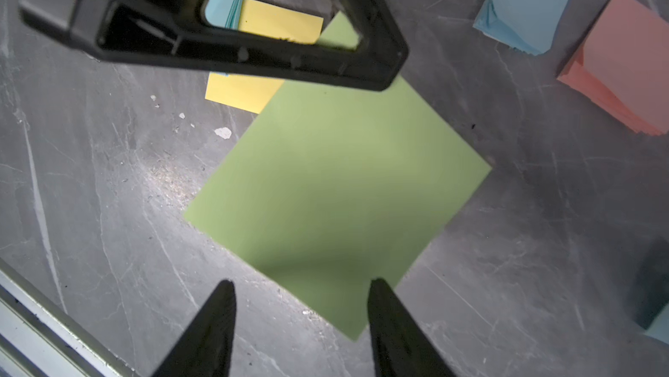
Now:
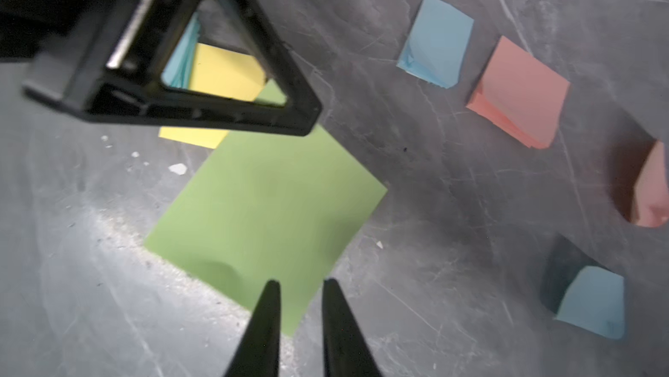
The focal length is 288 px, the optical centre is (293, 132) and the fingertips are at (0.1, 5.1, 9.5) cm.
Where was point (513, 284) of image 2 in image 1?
[591, 288]
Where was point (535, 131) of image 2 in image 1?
[649, 113]
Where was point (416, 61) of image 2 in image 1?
[499, 21]
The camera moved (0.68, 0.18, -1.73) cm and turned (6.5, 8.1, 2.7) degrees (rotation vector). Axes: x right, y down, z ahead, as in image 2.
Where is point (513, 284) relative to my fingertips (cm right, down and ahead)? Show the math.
Match in image 1: (591, 288)
Lens distortion: small
Corrected for the turn = (591, 288) rotated by (-6.5, -8.1, -2.7) degrees = (539, 297)
Disparity in x = 539 − 513 = 26 px
Pixels from centre = 539 − 293 = 246 px
Depth = (focal length × move right − pixels from centre × move ahead) ÷ disparity = (288 × 0.68 − 246 × (-1.73)) ÷ 26 = (195.84 − (-425.58)) ÷ 26 = 621.42 ÷ 26 = 23.9 cm
Right of the camera ≈ 18.3 cm
Down from the camera ≈ 11.9 cm
From the fingertips = (right, down, depth) − fingertips = (18.3, 11.9, 23.9) − (0.1, 5.1, 9.5) = (18.2, 6.8, 14.4) cm
Between the fingers? no
